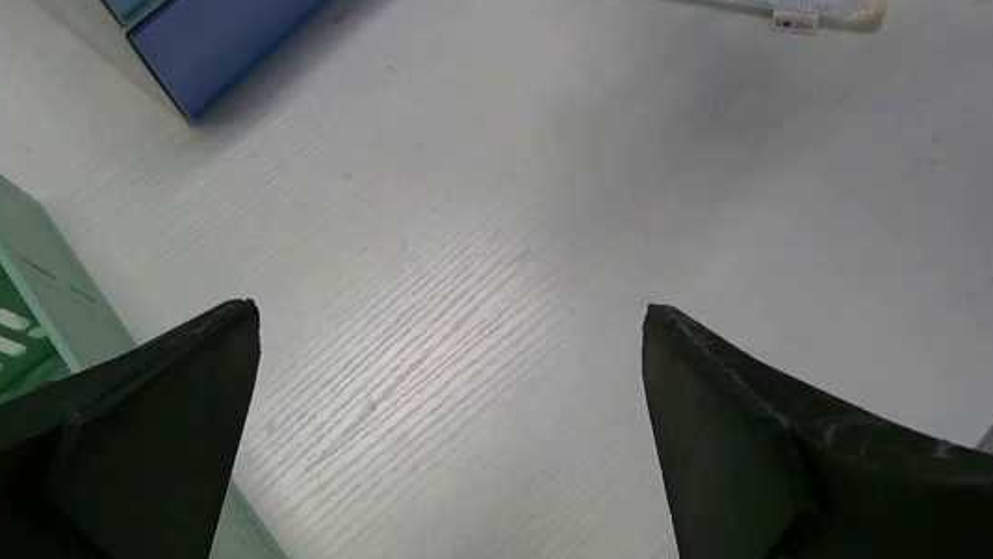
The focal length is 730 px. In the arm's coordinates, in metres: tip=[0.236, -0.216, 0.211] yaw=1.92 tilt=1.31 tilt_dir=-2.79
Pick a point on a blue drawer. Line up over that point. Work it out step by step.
Blue drawer: pixel (245, 4)
Where the gripper would land: (461, 460)
Gap right in the picture ≈ -0.115 m
Gap up in the picture ≈ 0.222 m
Picture right, in the arm's axes = (cos(yaw), sin(yaw)) = (cos(1.92), sin(1.92)) = (-0.342, 0.940)
Picture up, in the arm's axes = (-sin(yaw), cos(yaw)) = (-0.940, -0.342)
Move = gap right × picture right + gap up × picture up = -0.115 × (-0.342, 0.940) + 0.222 × (-0.940, -0.342) = (-0.169, -0.184) m
Goal = tip + move = (0.236, -0.216) + (-0.169, -0.184) = (0.067, -0.400) m
Length of the move = √((-0.169)² + (-0.184)²) = 0.250 m
Lined up before the move (within 0.02 m)? 0.250 ≥ 0.02, so no
